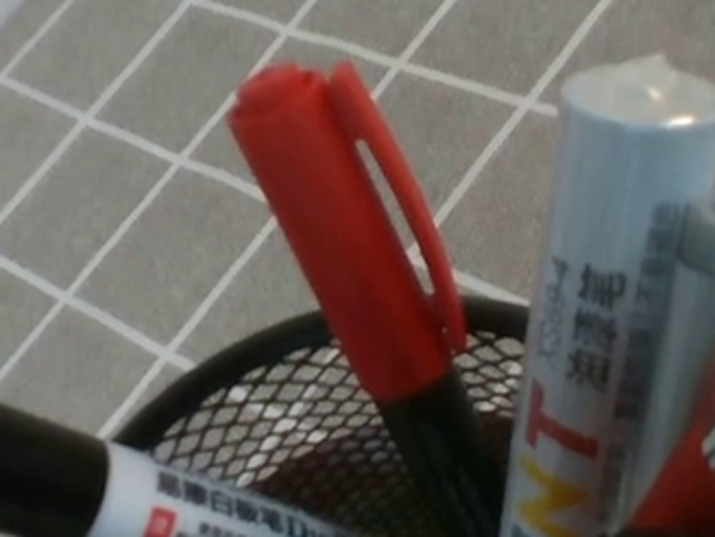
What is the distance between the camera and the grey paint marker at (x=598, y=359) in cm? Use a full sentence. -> The z-distance from the camera to the grey paint marker at (x=598, y=359) is 12.7cm.
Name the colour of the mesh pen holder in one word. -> Black
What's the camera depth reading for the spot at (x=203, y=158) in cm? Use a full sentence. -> From where the picture was taken, the spot at (x=203, y=158) is about 34.1cm away.
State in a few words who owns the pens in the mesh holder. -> Can't tell from the photo.
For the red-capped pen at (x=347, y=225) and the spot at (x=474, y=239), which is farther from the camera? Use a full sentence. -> Given the red-capped pen at (x=347, y=225) and the spot at (x=474, y=239), the farther one from the lens is the spot at (x=474, y=239).
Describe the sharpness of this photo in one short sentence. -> The photo is somewhat soft and blurry, so the small print is hard to read.
